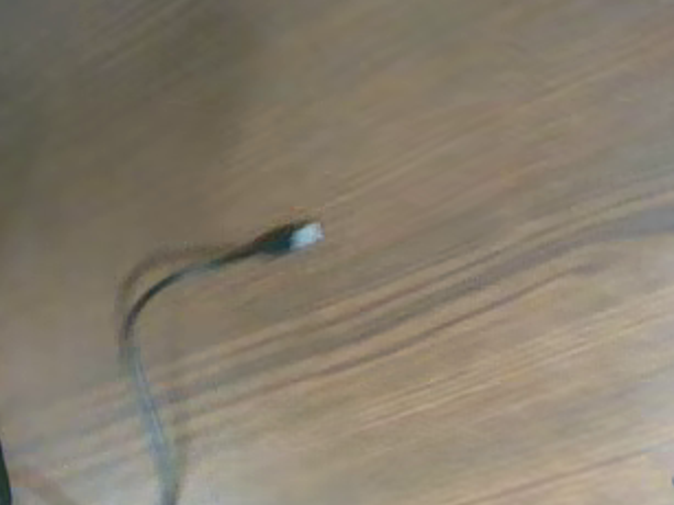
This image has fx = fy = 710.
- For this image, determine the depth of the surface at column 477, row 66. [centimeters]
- 29 cm
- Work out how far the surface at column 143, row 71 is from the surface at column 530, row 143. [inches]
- 7 in
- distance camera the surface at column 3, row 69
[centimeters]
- 37 cm
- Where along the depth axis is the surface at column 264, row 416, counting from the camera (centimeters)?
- 33 cm
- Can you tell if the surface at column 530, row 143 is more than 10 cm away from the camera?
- Yes
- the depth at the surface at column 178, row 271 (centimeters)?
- 34 cm
